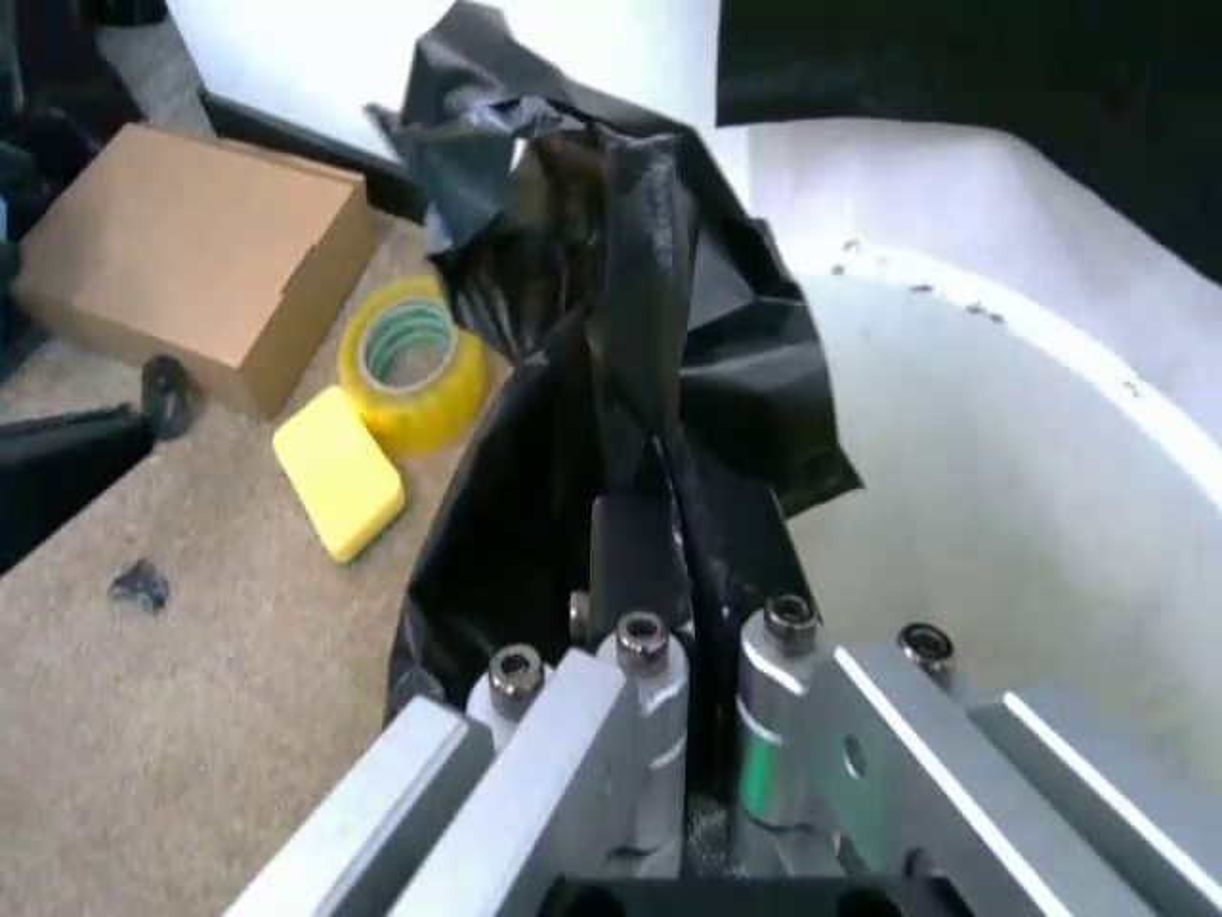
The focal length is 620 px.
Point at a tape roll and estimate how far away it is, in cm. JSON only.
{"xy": [409, 419], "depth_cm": 50.9}
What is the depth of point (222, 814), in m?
0.410
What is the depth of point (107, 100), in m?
0.716
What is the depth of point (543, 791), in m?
0.065
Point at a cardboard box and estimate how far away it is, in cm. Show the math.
Position in the image: (218, 256)
Opposite edges: (62, 196), (340, 308)
Size in the image = √((340 - 62)² + (308 - 196)²) = 300 px
Real size ≈ 29.7 cm
Depth = focal length · real size / size in the image = 620 · 29.7 / 300 = 61.4 cm
